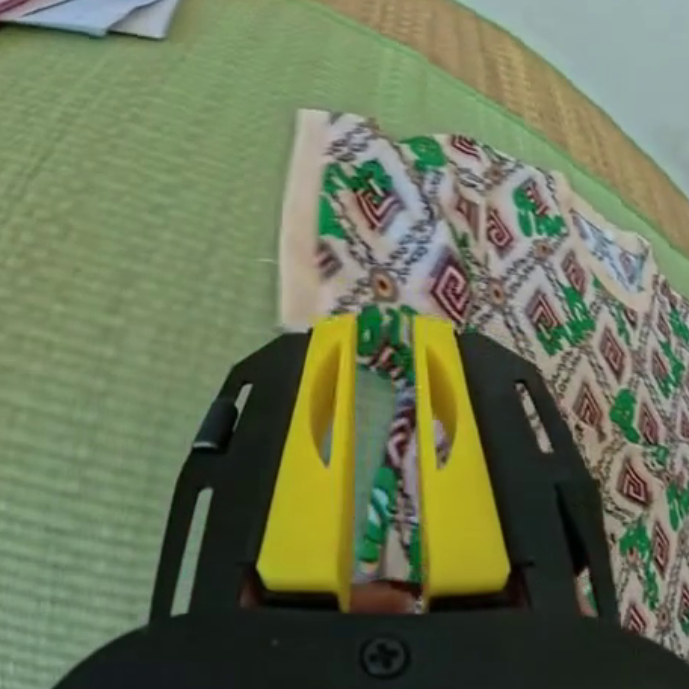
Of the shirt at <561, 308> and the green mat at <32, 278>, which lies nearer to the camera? The green mat.
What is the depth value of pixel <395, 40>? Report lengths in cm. 48.5 cm.
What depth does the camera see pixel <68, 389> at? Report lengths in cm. 21.7 cm.
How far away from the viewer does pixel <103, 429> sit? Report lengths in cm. 22.0 cm.
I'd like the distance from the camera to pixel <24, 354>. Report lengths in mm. 210 mm.
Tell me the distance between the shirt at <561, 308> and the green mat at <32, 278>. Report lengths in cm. 49.0 cm.
